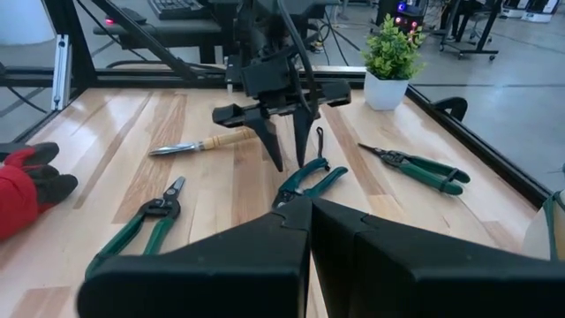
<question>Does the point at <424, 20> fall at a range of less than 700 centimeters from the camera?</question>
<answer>yes</answer>
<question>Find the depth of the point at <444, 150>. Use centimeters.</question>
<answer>48.5 centimeters</answer>
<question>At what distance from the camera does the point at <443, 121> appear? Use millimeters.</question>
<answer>560 millimeters</answer>
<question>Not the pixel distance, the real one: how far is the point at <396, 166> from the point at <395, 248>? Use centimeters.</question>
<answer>41.1 centimeters</answer>
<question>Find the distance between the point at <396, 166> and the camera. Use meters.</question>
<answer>0.432 meters</answer>
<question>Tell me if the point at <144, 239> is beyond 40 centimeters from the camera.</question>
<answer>no</answer>
